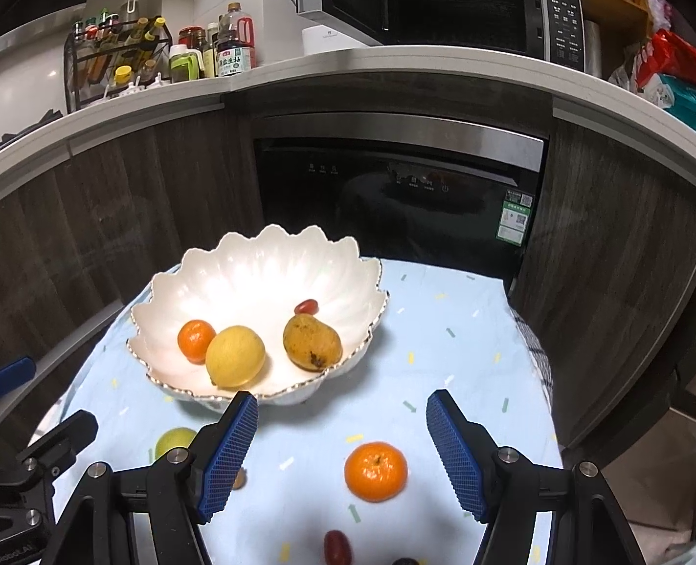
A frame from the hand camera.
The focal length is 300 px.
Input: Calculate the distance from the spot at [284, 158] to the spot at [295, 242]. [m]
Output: 0.293 metres.
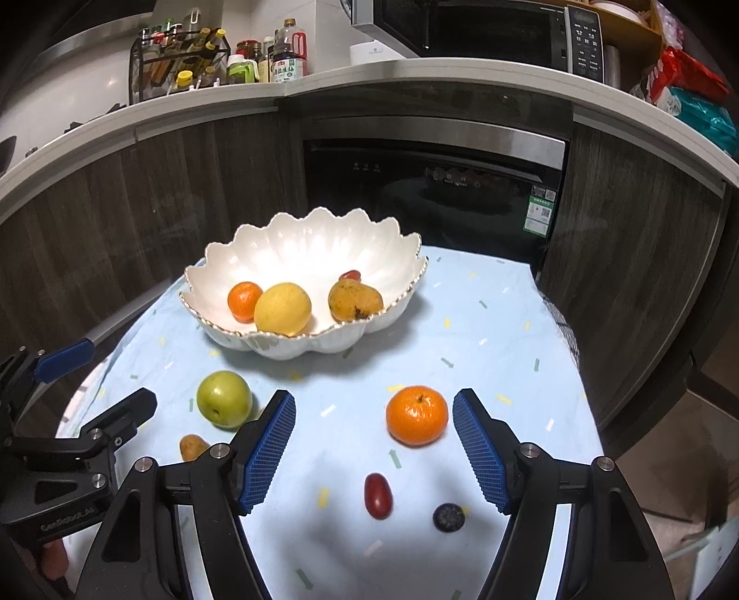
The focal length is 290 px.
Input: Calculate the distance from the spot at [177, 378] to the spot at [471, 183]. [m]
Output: 0.525 metres.
